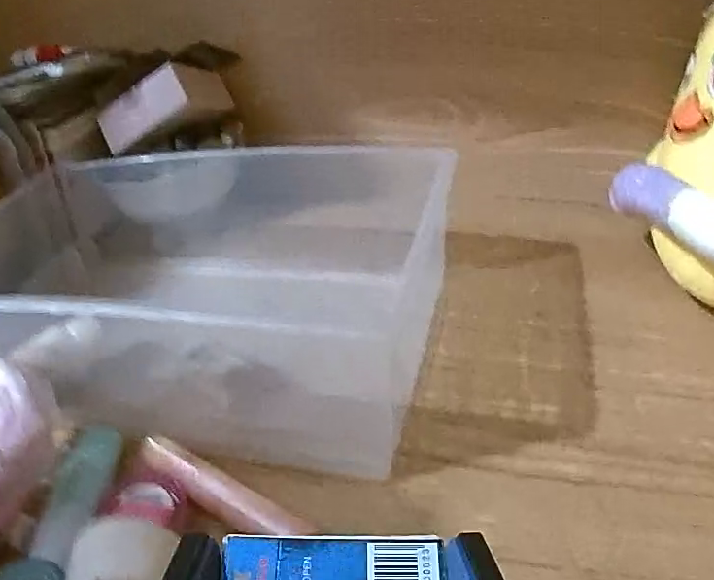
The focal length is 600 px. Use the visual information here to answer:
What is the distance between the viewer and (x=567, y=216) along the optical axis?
39.4cm

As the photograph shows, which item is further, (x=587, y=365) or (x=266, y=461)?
(x=587, y=365)

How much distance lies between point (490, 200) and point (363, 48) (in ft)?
0.455

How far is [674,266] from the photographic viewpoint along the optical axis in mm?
283

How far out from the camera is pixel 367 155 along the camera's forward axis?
307mm

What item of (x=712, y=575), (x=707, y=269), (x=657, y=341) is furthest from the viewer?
(x=657, y=341)

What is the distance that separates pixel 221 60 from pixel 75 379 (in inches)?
11.18

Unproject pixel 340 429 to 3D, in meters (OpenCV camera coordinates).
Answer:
(-0.006, 0.048, 0.205)

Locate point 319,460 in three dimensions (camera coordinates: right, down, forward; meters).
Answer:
(-0.014, 0.063, 0.217)

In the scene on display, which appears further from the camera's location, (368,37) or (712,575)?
(368,37)

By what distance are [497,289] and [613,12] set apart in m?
0.203

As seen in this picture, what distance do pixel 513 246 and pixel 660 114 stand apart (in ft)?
0.471

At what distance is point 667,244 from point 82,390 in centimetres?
28.4

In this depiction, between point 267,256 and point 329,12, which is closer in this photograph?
point 267,256

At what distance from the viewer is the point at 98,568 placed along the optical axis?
5.80 inches

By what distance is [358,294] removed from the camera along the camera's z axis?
1.064 ft

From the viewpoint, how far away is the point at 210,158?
1.079ft

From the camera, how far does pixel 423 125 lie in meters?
0.413

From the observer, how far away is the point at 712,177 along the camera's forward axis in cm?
23.8

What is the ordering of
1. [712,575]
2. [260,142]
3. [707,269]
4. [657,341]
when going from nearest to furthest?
[712,575] → [707,269] → [657,341] → [260,142]

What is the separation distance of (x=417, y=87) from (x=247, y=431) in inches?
10.96

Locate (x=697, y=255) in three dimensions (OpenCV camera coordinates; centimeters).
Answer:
(15.6, -2.2, 24.7)

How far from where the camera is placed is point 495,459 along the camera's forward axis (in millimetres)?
219
